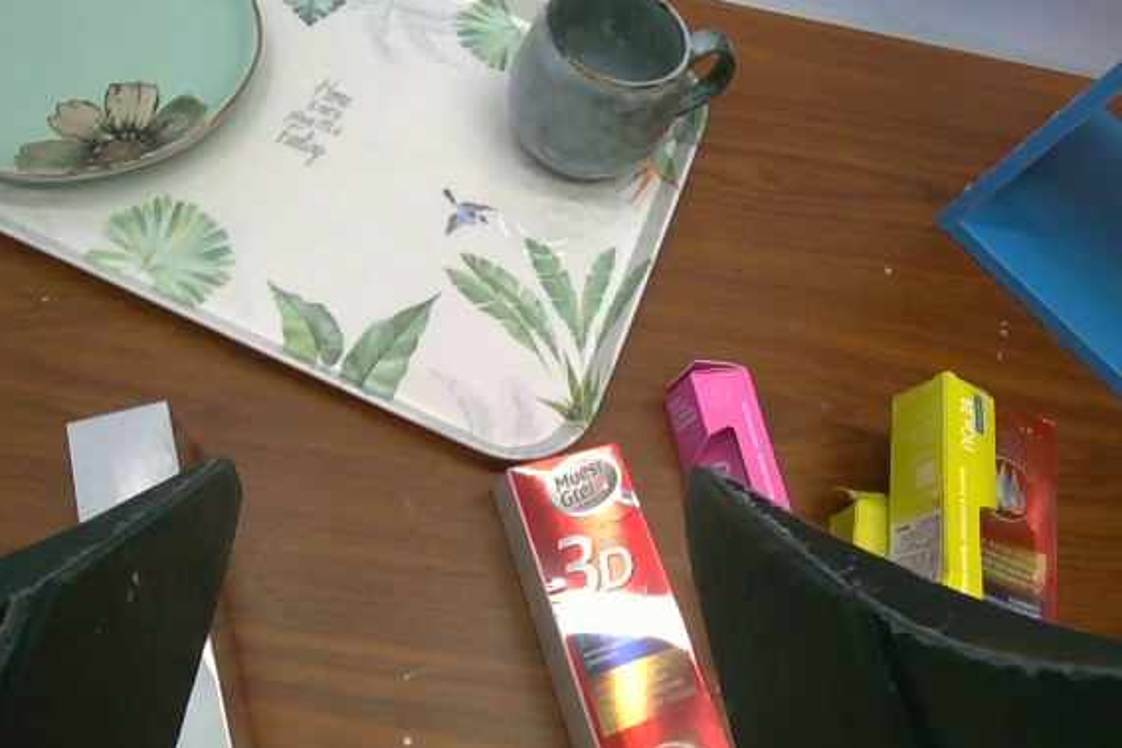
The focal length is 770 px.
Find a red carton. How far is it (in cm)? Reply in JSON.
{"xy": [640, 715], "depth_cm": 31.7}
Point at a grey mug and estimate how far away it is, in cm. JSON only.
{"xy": [614, 46], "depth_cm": 43.7}
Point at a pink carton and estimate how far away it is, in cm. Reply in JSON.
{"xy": [711, 402], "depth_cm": 38.7}
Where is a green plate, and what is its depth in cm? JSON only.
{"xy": [68, 46], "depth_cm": 43.3}
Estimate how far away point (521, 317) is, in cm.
42.3
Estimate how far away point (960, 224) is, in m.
0.504
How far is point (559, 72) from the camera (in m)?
0.396
